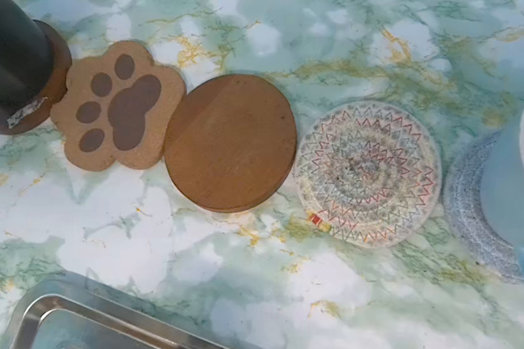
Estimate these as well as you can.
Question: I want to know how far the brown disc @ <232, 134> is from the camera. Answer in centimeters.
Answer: 34.7cm

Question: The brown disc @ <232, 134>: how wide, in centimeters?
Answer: 10.9cm

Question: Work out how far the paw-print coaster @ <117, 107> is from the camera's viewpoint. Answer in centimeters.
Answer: 38.2cm

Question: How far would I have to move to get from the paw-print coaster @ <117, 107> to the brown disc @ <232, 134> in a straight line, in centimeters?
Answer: 11.2cm

